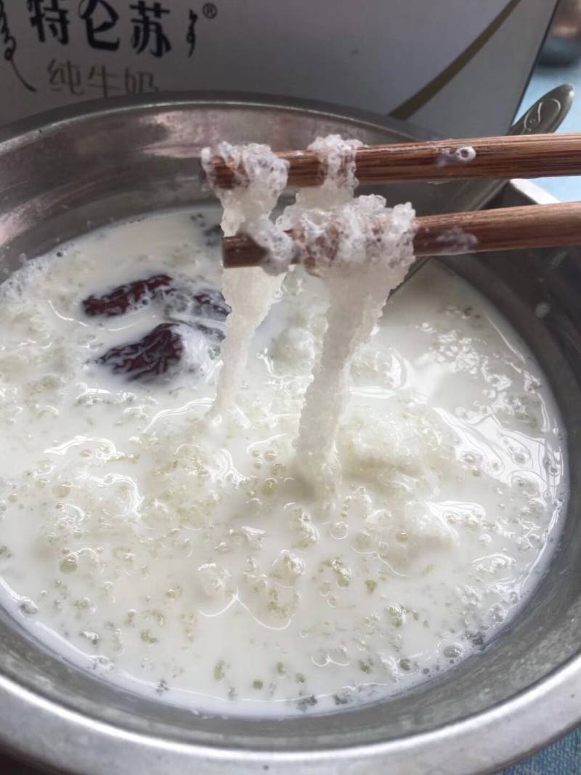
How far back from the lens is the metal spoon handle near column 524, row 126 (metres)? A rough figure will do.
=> 0.34 m
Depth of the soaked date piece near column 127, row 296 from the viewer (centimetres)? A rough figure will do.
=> 34 cm
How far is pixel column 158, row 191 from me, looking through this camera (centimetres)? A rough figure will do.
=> 37 cm
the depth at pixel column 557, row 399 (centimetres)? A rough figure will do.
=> 34 cm
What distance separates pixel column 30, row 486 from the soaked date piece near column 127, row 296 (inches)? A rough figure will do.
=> 3 in
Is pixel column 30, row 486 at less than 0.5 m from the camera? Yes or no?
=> Yes
